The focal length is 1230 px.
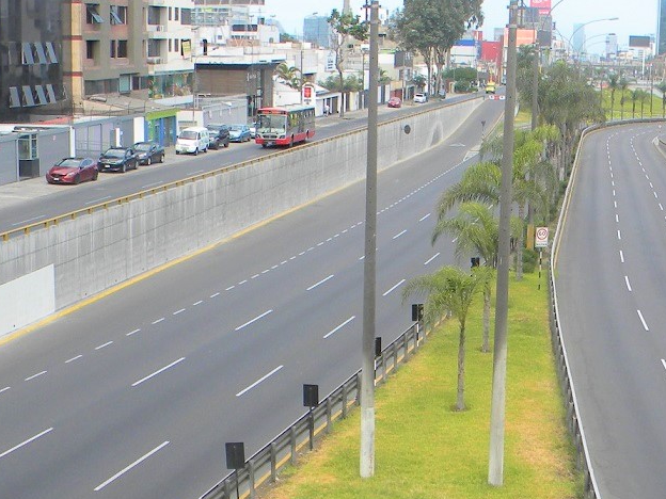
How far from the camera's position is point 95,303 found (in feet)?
139

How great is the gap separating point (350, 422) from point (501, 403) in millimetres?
5602

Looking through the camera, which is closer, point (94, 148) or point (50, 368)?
point (50, 368)

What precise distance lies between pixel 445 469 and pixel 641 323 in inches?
652

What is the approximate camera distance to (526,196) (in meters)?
45.0

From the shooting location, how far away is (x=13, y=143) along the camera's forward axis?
67.8 meters

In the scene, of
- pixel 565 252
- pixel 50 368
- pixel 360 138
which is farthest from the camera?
pixel 360 138

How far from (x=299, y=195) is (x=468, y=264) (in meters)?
15.6

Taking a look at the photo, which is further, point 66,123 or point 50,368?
point 66,123

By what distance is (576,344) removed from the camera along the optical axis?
36.7 m

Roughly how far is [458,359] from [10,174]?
130 feet

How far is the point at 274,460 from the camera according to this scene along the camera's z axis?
24562 millimetres

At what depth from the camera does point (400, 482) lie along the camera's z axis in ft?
79.2

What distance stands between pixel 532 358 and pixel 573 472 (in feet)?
35.4

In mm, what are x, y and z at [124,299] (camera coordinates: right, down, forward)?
(-7051, 1720, 42893)

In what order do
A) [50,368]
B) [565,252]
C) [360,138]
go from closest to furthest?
[50,368]
[565,252]
[360,138]

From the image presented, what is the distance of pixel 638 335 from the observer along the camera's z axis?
37744 mm

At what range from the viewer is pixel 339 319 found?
131 ft

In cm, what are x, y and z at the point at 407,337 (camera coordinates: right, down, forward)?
(219, 259, 3599)

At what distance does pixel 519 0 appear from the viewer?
25.0 metres

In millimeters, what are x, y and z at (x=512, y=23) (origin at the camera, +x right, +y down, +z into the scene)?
(3592, -4494, 24445)

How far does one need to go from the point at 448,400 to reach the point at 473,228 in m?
6.35
